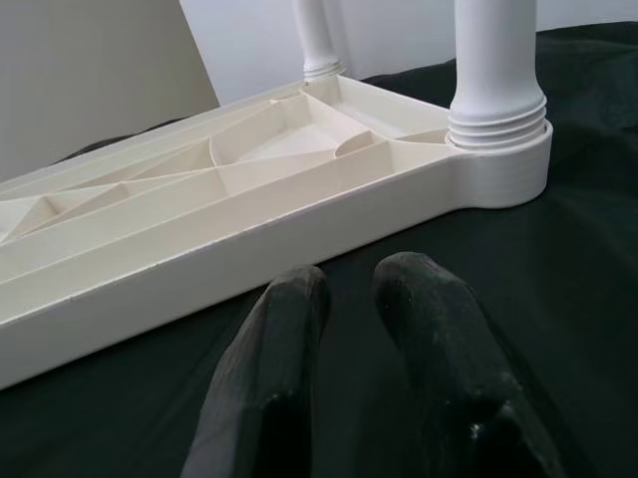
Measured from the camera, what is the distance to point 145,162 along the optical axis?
1.083ft

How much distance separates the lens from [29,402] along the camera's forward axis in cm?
17.5

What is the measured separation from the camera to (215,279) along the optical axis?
0.19 m

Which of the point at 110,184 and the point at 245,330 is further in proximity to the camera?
the point at 110,184

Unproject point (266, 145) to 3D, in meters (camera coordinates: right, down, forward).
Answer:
(-0.051, -0.083, 0.383)

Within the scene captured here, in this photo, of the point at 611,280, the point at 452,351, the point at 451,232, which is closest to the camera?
the point at 452,351

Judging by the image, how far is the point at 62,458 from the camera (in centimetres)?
14.7

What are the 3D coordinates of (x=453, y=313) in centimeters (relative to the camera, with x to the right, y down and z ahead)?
(2.2, 1.4, 6.8)

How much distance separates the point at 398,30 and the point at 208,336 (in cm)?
47.9

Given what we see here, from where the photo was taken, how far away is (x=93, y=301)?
0.571 feet

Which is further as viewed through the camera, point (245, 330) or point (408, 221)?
point (408, 221)

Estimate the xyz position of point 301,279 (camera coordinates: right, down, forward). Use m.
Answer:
(-0.004, 0.009, 0.083)

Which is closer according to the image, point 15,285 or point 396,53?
point 15,285

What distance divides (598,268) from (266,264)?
136mm

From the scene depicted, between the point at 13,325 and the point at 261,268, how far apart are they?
106 mm

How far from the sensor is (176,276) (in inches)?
7.05

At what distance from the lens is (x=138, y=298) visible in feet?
0.59

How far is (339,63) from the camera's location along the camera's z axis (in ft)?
1.49

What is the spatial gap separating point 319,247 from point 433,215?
0.06 m

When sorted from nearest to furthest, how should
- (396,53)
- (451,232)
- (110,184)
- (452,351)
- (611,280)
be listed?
(452,351), (611,280), (451,232), (110,184), (396,53)

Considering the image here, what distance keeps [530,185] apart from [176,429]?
189 millimetres

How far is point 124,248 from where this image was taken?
0.21 m
